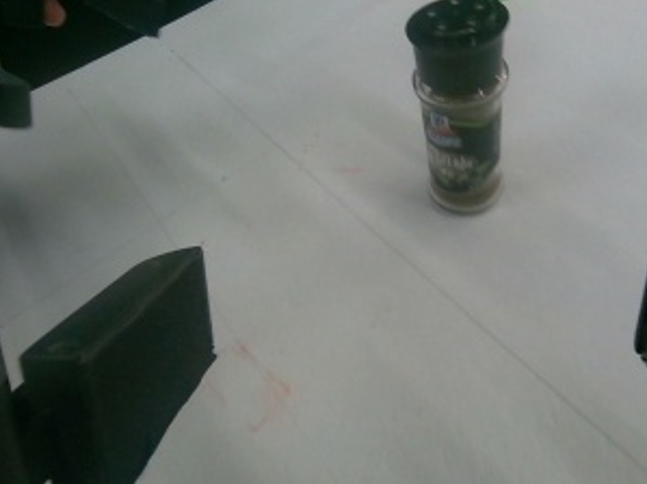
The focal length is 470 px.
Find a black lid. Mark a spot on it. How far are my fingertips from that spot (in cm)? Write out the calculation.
Where the fingertips would meet: pixel (417, 266), depth: about 11.2 cm
Black lid: pixel (455, 29), depth: about 18.1 cm
Forward = object depth - fingertip depth = 18.1 - 11.2 = 6.9 cm
Right of the fingertips: about 2.0 cm
Down from the fingertips: about -8.8 cm
Distance = sqrt(forward^2 + right^2 + down^2) = sqrt(6.9^2 + 2.0^2 + (-8.8)^2) = 11.4 cm
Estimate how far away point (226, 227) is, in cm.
28.5
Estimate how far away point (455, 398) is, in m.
0.202
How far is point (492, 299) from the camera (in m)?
0.227
